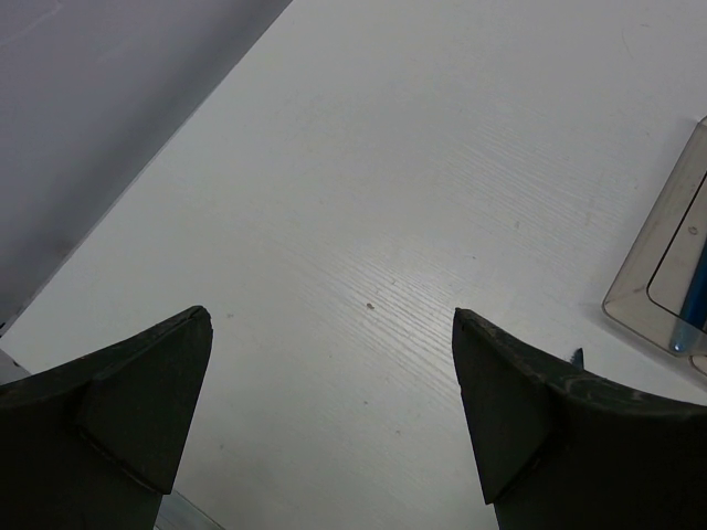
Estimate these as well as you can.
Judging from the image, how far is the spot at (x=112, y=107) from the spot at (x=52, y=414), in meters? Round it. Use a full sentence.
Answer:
Between the spot at (x=112, y=107) and the spot at (x=52, y=414), the distance is 0.41 meters.
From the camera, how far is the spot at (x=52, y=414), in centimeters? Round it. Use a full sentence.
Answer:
Along the camera's viewing axis, the spot at (x=52, y=414) is 7 centimeters out.
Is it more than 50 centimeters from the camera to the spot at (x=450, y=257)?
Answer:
no
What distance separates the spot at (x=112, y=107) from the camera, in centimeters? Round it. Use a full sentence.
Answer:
The spot at (x=112, y=107) appears at a camera distance of 40 centimeters.
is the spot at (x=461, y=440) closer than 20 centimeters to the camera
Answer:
no
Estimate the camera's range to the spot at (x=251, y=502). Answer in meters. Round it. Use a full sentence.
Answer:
The spot at (x=251, y=502) lies at roughly 0.33 meters from the camera.
